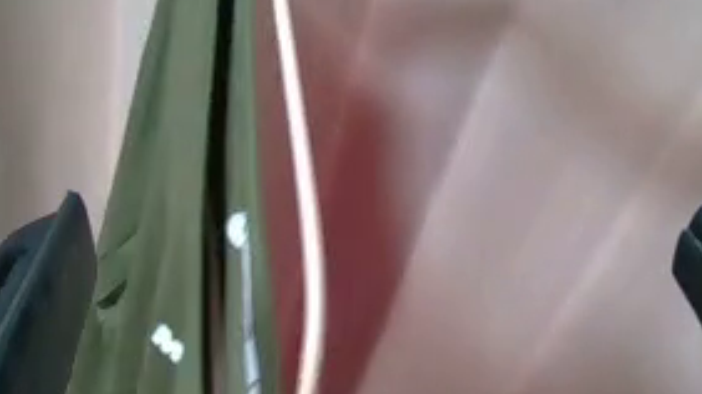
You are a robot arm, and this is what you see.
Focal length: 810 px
Q1. What's the distance to the surface at (367, 23) from the camera position? (in millimeters) Roughly is fine. Number only.
A1. 453

Q2. Quick one: depth of the surface at (695, 1)? (in millimeters) Roughly is fine. Number only.
A2. 388

Q3. The surface at (474, 3) is how far from the camera? (in millimeters) Roughly is fine. Number only.
A3. 428

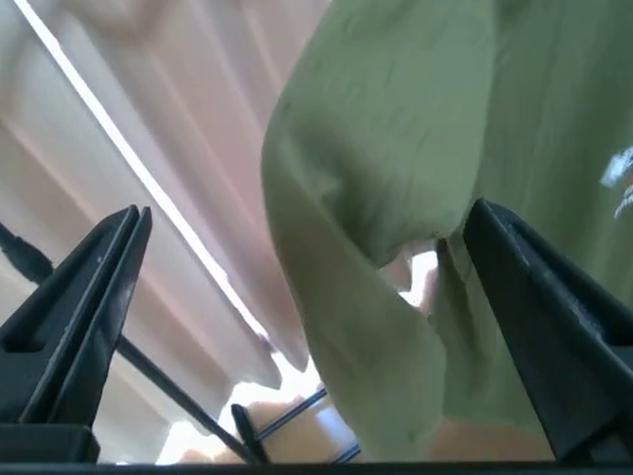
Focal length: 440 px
Q4. What's the distance to the surface at (152, 269) from the camera position? (in millimeters) Roughly is fine. Number only.
A4. 813

Q5. Quick one: depth of the surface at (184, 187)? (in millimeters) Roughly is fine. Number only.
A5. 693

Q6. The surface at (98, 154) is how far from the camera? (in millimeters) Roughly is fine. Number only.
A6. 614

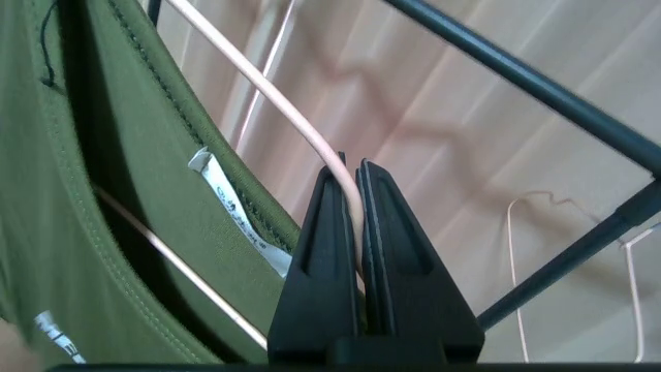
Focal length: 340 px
Q7. What's the distance to the surface at (498, 95) from the camera position? (in millimeters) Roughly is fine. Number only.
A7. 526

Q8. Quick one: depth of the surface at (474, 165)? (in millimeters) Roughly is fine. Number only.
A8. 577

Q9. The surface at (630, 256) is how far from the camera? (in millimeters) Roughly is fine. Number only.
A9. 532

